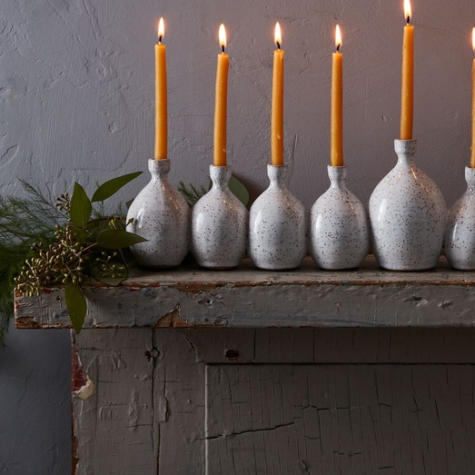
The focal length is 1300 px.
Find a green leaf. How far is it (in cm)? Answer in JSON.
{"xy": [113, 186], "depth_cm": 114.8}
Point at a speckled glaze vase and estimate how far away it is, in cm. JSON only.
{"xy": [407, 215], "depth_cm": 110.9}
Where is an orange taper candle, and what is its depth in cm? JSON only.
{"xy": [406, 76], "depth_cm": 112.6}
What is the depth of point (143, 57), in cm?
131.4
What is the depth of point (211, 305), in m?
1.09
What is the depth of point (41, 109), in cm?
130.9
